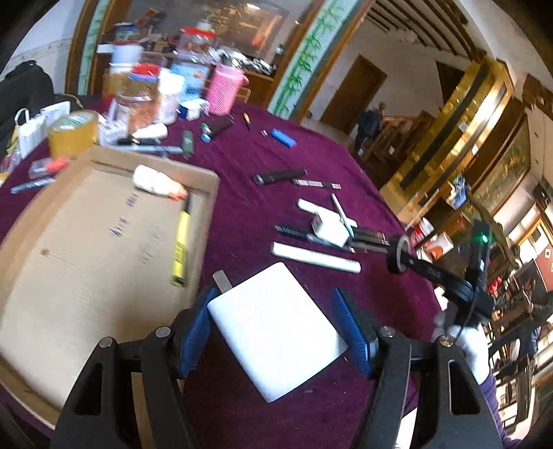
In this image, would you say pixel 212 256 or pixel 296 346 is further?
pixel 212 256

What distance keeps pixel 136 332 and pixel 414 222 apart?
264.0cm

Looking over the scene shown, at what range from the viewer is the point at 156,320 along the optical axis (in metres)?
0.15

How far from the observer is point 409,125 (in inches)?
118.98

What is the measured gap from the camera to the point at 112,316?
0.13m

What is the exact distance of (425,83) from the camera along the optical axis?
320.7 centimetres

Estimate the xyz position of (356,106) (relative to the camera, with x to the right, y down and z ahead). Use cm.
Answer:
(195.8, -303.8, 419.8)

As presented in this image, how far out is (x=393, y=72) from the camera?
334.2 centimetres

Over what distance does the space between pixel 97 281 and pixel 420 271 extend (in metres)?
0.37

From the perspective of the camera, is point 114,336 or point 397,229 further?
point 397,229

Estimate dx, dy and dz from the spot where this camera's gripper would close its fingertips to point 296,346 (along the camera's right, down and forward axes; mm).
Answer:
(10, 16, -46)

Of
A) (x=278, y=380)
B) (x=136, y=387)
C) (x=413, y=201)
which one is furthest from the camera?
(x=413, y=201)

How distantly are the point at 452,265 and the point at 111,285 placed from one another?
114.9 cm

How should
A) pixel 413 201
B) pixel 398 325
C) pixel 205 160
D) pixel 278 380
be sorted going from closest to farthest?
pixel 278 380
pixel 398 325
pixel 205 160
pixel 413 201

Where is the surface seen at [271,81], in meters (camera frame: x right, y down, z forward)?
(-0.020, -0.902, 1.038)

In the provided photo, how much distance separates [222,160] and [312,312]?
0.34 metres

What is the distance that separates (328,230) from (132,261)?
0.854ft

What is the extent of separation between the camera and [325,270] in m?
0.29

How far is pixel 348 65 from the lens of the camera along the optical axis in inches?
133.45

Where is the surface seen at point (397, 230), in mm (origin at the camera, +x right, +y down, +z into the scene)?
(313, -5, 481)

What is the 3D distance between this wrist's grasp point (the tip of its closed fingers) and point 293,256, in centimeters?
14.2

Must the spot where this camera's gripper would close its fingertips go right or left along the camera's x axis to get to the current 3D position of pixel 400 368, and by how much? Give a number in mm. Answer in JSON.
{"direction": "right", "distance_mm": 42}

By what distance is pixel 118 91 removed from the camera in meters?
0.24

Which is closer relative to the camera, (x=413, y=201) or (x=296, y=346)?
(x=296, y=346)

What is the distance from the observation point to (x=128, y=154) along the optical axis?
0.22m

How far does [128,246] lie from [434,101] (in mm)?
6111

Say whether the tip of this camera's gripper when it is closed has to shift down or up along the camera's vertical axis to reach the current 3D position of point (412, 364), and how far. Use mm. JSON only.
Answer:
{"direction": "down", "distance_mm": 17}
